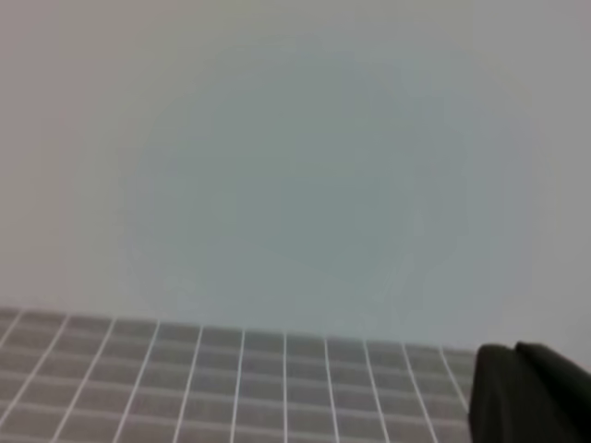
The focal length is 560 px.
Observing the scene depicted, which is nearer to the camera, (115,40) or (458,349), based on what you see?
(115,40)

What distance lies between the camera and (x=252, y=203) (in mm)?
579

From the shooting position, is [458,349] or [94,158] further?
[458,349]

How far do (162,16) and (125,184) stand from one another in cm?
16.4

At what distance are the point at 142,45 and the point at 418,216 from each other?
322 millimetres

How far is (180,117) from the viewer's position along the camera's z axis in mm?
535

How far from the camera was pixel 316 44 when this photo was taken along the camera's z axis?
512 millimetres

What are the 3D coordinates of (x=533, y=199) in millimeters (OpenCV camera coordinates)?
(262, -41, 599)

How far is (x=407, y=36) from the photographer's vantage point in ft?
1.689

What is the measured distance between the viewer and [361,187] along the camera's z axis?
57.8cm

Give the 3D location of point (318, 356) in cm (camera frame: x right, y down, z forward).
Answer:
(3.6, 13.4, 63.2)

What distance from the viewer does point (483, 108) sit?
548 mm

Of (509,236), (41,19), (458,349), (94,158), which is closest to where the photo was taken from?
(41,19)

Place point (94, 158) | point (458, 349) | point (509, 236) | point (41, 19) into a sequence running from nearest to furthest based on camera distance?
point (41, 19) < point (94, 158) < point (509, 236) < point (458, 349)

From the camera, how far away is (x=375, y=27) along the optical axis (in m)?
0.510

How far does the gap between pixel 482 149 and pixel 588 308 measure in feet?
0.852

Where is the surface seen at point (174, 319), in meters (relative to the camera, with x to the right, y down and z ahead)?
(-0.127, 0.093, 0.640)

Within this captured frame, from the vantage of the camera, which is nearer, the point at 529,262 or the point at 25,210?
the point at 25,210

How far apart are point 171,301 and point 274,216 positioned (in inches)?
6.10

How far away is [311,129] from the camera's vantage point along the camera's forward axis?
546mm

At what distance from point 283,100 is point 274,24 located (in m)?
0.067

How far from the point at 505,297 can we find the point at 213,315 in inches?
13.34

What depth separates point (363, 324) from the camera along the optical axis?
662 mm
